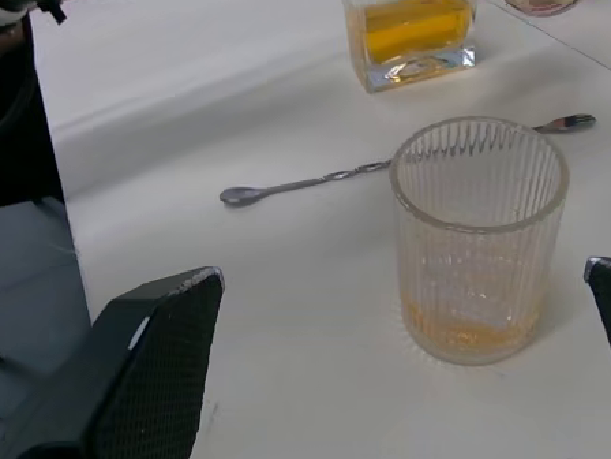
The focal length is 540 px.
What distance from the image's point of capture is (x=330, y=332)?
0.888 feet

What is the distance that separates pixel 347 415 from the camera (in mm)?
239

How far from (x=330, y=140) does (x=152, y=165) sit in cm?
12.7

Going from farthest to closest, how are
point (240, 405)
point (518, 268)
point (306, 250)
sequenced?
1. point (306, 250)
2. point (240, 405)
3. point (518, 268)

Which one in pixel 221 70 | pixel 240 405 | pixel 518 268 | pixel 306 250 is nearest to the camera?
pixel 518 268

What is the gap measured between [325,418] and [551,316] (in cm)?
12.2

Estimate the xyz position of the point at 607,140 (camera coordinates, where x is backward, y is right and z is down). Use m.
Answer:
(-0.332, 0.196, -0.058)

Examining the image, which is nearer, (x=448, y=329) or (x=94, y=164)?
(x=448, y=329)

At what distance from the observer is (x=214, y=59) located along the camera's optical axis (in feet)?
1.58

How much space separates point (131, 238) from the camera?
340 millimetres

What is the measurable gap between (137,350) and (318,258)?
23.8 centimetres

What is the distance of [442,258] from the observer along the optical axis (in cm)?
20.3

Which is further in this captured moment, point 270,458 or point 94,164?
point 94,164

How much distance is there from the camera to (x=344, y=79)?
0.43 m

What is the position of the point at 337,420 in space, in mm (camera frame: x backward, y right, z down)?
(-239, 14, 86)

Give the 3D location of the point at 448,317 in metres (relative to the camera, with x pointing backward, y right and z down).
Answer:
(-0.228, 0.062, 0.038)

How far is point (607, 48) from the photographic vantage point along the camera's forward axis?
405 millimetres

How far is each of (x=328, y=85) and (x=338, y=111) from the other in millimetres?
37

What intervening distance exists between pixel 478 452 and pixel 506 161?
0.12 meters

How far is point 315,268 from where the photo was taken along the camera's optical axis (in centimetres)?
29.9

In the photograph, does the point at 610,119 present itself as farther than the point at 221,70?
No

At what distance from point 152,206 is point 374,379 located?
19.0cm

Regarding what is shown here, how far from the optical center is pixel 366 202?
328 mm
